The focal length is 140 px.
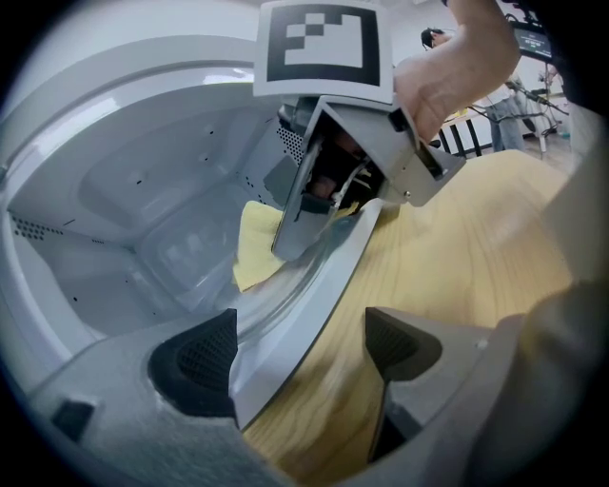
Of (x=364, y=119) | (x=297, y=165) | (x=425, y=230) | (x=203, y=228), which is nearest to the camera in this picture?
(x=364, y=119)

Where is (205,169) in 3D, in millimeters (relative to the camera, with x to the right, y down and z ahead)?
(-179, -130, 213)

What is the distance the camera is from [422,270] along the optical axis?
114 mm

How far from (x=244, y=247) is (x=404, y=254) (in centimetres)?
17.3

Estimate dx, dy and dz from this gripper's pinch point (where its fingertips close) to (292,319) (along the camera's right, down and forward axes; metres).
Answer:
(-0.016, 0.000, -0.018)

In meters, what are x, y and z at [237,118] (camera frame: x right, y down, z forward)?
(-0.091, -0.167, 0.148)

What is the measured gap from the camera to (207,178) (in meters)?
0.237

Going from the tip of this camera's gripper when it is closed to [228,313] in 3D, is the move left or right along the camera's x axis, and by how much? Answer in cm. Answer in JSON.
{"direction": "left", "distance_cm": 4.2}

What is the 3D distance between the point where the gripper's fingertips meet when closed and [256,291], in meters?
0.084

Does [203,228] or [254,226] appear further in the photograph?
[203,228]

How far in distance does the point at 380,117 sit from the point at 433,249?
13.6 cm

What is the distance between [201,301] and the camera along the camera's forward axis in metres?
0.246

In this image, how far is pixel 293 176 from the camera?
22.7 centimetres

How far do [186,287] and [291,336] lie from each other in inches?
11.37

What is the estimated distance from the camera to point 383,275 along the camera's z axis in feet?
0.443

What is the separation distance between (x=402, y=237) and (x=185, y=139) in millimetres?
299

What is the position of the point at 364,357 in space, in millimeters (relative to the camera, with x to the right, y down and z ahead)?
(45, 86, 85)

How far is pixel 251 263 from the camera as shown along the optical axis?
0.144m

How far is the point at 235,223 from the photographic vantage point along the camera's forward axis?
325 millimetres

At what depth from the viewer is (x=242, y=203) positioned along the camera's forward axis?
332 mm

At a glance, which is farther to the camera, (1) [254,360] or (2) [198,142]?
(2) [198,142]

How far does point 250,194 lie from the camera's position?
1.098 feet

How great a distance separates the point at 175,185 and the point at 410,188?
1.065ft

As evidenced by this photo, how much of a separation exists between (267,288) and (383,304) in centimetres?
11.8

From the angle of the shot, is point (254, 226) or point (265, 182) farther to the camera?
point (265, 182)

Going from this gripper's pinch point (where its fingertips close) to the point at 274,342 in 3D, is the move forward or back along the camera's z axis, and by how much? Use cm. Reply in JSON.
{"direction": "back", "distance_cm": 2.8}

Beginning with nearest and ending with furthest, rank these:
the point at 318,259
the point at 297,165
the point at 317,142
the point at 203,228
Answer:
1. the point at 317,142
2. the point at 318,259
3. the point at 297,165
4. the point at 203,228
